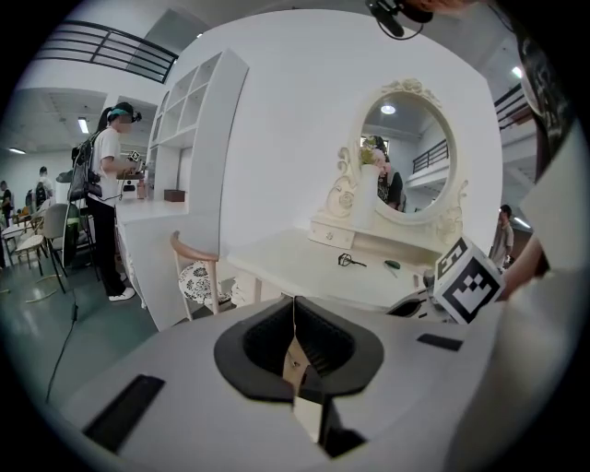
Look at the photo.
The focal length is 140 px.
distance from point (354,289) to point (403,158)? (Unit: millimeters) 613
How far off is point (230,112) from whoever took this picture? (Unit: millimeters) 703
What depth would a depth sensor at the camera report for point (413,290)? (Unit: millimeters) 272
